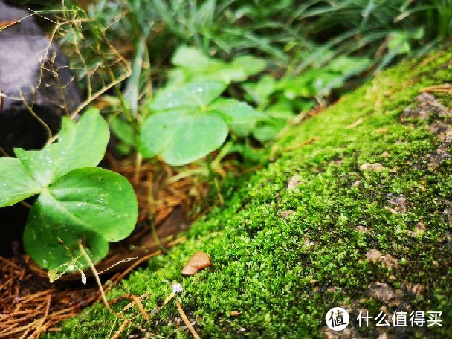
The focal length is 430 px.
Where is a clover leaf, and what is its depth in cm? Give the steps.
Position in the image: (192, 121)
Endpoints: (140, 142), (245, 103)
Apparent size = sqrt((245 - 140)^2 + (142 - 103)^2) = 112 px
Real size ≈ 4.5 cm
Depth = focal length * real size / apparent size = 430 * 4.5 / 112 = 17.3 cm
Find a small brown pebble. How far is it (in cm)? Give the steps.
Position in the image: (197, 263)
Endpoints: (182, 273), (210, 254)
Apparent size = sqrt((210 - 182)^2 + (273 - 254)^2) = 34 px
Real size ≈ 1.1 cm
Depth = focal length * real size / apparent size = 430 * 1.1 / 34 = 13.9 cm
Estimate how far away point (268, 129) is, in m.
0.21
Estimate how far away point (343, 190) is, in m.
0.15
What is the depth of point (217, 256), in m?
0.14
